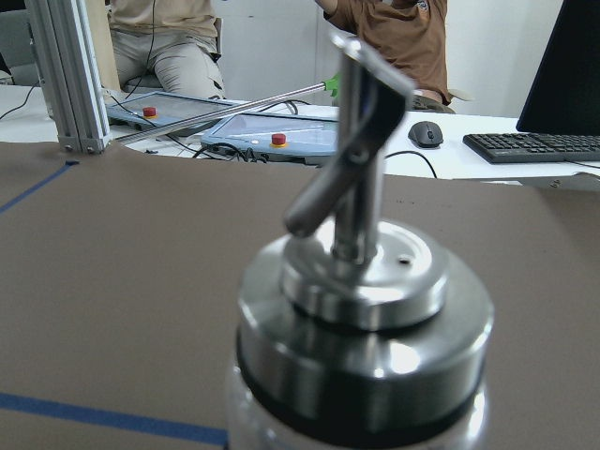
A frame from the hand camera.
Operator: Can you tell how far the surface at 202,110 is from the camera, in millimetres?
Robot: 1074
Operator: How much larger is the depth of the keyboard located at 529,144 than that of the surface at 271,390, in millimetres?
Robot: 787
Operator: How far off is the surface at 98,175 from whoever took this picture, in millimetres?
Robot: 552
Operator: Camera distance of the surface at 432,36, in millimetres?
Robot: 1854
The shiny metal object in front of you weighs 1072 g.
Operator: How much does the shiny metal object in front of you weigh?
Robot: The shiny metal object weighs 1072 g.
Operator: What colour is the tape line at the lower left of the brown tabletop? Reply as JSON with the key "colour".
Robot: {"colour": "blue"}
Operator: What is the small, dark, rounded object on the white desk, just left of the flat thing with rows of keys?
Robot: A computer mouse
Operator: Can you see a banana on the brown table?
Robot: No, there is no banana on the brown table.
